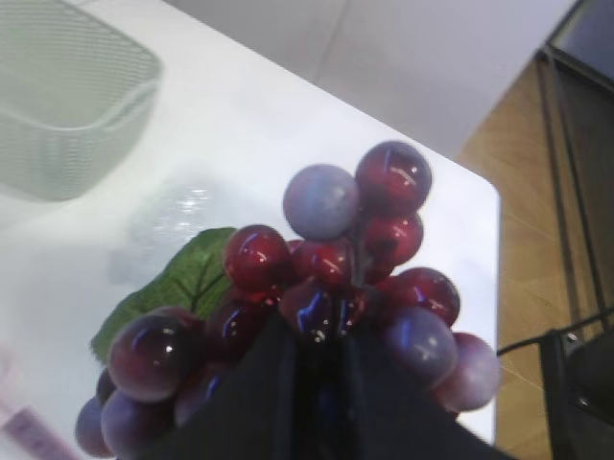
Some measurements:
lens-to-point at (351, 163) distance - 58.2 cm
camera depth of the point at (40, 274) - 34.6 cm
the point at (581, 145) z-depth - 285.4 cm
viewer distance to the point at (174, 228) - 41.6 cm
the point at (51, 183) depth - 37.2 cm
lens-to-point at (155, 368) distance - 11.4 cm
spatial distance the point at (351, 163) to the point at (123, 106) - 29.6 cm
